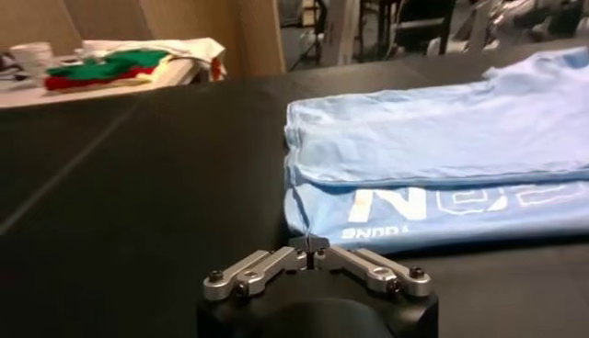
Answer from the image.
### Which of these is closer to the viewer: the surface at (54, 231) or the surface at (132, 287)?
The surface at (132, 287).

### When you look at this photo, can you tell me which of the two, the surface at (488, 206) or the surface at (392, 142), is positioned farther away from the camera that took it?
The surface at (392, 142).

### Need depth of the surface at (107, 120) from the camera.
Around 20.3 inches.

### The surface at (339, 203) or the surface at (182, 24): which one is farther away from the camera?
The surface at (182, 24).

